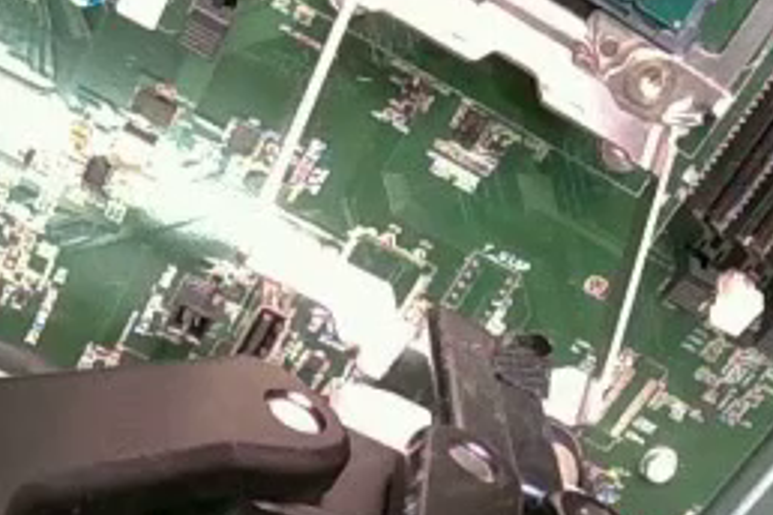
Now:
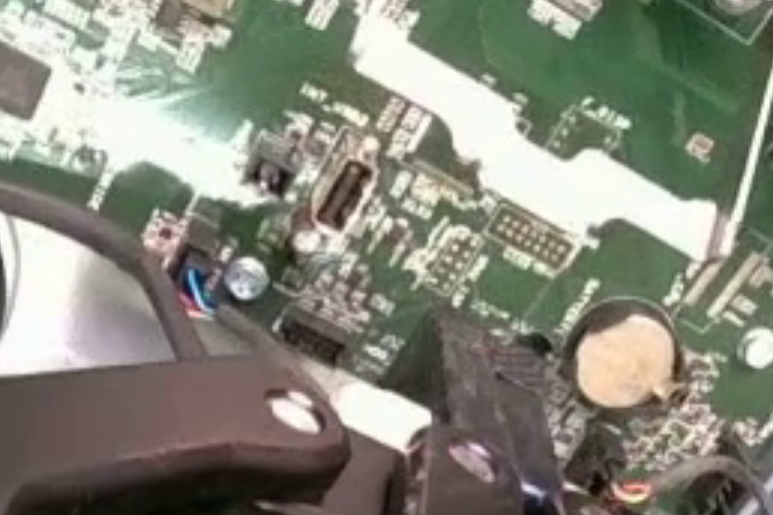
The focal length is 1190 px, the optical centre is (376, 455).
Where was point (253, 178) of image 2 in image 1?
[176, 321]
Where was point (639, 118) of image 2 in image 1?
[538, 261]
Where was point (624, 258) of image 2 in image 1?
hidden
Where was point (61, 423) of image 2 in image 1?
on the gripper
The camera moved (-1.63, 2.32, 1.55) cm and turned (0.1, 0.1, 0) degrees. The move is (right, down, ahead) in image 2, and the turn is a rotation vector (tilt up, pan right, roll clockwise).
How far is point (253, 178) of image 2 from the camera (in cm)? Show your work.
In image 1: (176, 321)
Lens distortion: small
With the camera's turn undone = (176, 321) rotated by (-0.1, -0.1, 0) degrees = (174, 323)
Disparity in y = 323 - 178 = 145 px
Pixels from centre = 323 - 455 = -132 px
Depth = (focal length * move down - pixels from centre * move ahead) / disparity = (1190 * 2.32 - (-132) * 1.55) / 145 = (2760.8 - (-204.6)) / 145 = 2965.4 / 145 = 20.5 cm
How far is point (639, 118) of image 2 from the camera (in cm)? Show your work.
In image 1: (538, 261)
Lens distortion: small
With the camera's turn undone = (538, 261) rotated by (-0.1, -0.1, 0) degrees = (536, 263)
Disparity in y = 263 - 118 = 145 px
Pixels from centre = 263 - 455 = -192 px
Depth = (focal length * move down - pixels from centre * move ahead) / disparity = (1190 * 2.32 - (-192) * 1.55) / 145 = (2760.8 - (-297.6)) / 145 = 3058.4 / 145 = 21.1 cm
